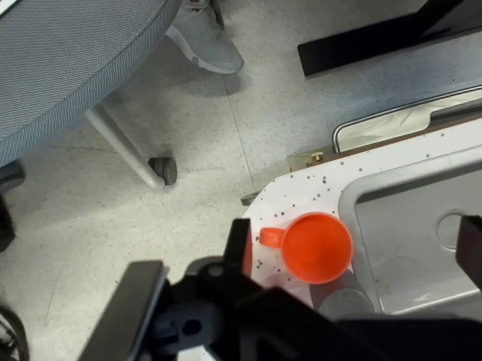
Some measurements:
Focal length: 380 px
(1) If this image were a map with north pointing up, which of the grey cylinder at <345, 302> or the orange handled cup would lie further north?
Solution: the orange handled cup
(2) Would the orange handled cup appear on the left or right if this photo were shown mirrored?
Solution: left
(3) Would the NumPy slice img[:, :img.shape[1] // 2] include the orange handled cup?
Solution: no
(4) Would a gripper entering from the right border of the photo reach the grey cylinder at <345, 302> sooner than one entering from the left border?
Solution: yes
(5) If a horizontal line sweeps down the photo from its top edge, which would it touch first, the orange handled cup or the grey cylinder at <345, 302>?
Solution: the orange handled cup
